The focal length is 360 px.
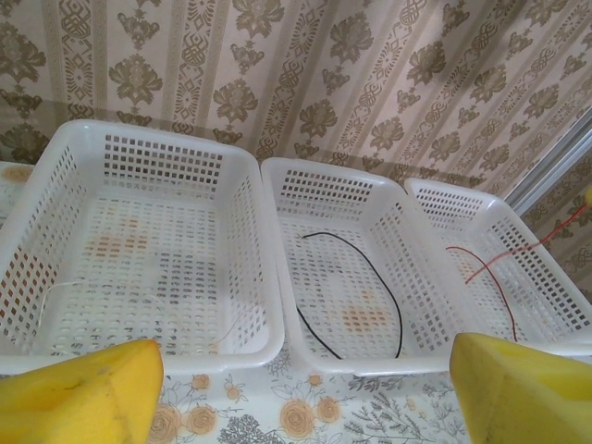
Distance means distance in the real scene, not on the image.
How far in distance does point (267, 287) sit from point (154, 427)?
176 millimetres

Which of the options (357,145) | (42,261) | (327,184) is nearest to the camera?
(42,261)

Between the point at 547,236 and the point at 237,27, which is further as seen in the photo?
the point at 547,236

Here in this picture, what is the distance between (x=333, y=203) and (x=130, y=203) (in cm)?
33.2

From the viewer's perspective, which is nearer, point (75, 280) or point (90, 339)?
point (90, 339)

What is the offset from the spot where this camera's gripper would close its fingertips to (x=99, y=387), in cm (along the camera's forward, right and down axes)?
(-2.4, -4.1, -0.2)

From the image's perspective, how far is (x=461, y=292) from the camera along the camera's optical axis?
49.5 cm

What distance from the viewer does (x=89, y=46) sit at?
458mm

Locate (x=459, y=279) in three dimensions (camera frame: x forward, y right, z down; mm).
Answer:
(514, 229, 82)

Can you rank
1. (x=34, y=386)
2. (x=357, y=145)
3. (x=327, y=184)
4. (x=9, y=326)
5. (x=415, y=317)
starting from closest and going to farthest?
(x=34, y=386)
(x=9, y=326)
(x=415, y=317)
(x=327, y=184)
(x=357, y=145)

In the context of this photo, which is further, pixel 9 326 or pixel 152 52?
pixel 152 52

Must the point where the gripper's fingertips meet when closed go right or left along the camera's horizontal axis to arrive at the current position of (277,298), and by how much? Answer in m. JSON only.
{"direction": "left", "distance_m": 0.024}

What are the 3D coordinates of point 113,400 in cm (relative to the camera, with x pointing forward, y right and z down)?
(7.3, -3.8, 3.7)

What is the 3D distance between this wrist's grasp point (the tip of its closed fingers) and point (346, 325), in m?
0.441

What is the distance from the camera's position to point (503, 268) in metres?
0.717

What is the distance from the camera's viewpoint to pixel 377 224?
2.158 ft

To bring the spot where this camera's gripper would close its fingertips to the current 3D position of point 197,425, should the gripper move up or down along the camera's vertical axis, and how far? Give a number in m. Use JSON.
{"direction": "down", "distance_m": 0.174}

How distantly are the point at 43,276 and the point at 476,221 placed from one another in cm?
76.6

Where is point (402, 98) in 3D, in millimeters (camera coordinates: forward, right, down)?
(614, 177, -212)

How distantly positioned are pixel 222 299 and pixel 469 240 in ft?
1.861

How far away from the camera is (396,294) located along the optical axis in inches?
22.85

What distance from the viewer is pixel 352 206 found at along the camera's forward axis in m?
0.662

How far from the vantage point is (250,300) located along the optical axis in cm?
42.1

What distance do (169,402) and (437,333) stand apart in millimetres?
353

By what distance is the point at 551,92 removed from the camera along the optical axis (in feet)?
2.209

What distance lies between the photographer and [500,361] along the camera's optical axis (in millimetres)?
74

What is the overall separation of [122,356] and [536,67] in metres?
0.771
